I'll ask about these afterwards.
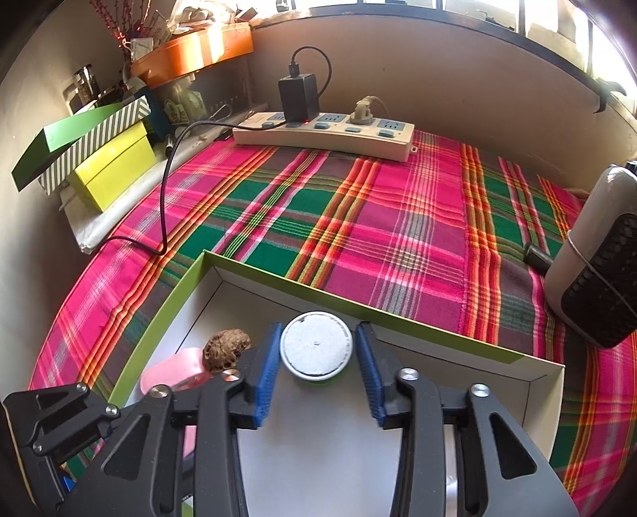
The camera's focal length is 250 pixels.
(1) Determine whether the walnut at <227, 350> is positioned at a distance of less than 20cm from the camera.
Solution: yep
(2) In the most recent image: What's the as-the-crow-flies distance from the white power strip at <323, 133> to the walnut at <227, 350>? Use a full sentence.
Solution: The estimated distance from the walnut at <227, 350> to the white power strip at <323, 133> is 25.9cm.
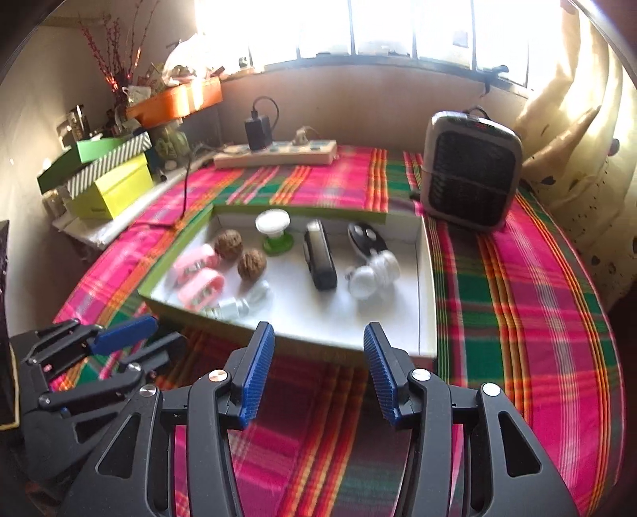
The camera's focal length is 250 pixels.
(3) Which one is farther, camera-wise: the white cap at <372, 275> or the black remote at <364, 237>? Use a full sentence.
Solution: Of the white cap at <372, 275> and the black remote at <364, 237>, the more remote from the camera is the black remote.
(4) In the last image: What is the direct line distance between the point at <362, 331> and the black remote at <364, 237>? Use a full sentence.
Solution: In the real scene, the point at <362, 331> and the black remote at <364, 237> are separated by 8.8cm, point to point.
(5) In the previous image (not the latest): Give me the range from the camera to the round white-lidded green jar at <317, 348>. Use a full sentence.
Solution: The camera is separated from the round white-lidded green jar at <317, 348> by 10.9cm.
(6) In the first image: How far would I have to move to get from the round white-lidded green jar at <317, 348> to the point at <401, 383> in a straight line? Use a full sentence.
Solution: The actual distance between the round white-lidded green jar at <317, 348> and the point at <401, 383> is close to 4.6cm.
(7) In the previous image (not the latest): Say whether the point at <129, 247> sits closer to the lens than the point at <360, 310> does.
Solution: nope
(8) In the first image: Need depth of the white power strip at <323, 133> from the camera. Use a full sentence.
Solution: In camera coordinates, the white power strip at <323, 133> has a depth of 26.6cm.
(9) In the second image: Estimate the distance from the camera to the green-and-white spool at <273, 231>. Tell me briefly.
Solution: The scene depth at the green-and-white spool at <273, 231> is 22.7cm.
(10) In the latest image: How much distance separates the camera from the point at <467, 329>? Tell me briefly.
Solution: The depth of the point at <467, 329> is 17.0cm.
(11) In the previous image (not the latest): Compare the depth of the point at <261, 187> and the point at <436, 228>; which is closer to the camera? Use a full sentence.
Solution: Of the point at <261, 187> and the point at <436, 228>, the camera is closer to the point at <436, 228>.
